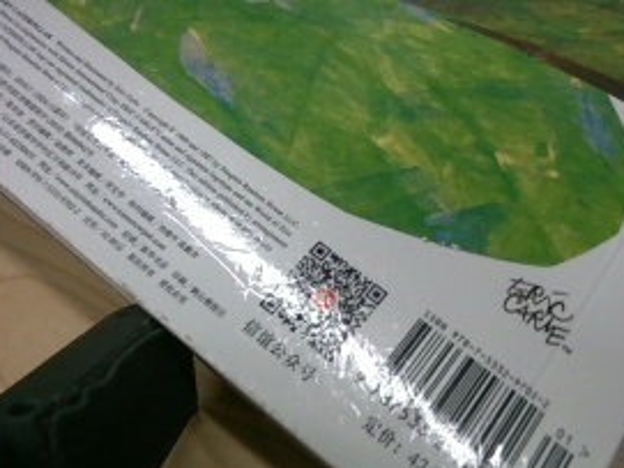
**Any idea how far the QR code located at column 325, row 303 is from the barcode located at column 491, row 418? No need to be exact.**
The distance is about 3 cm.

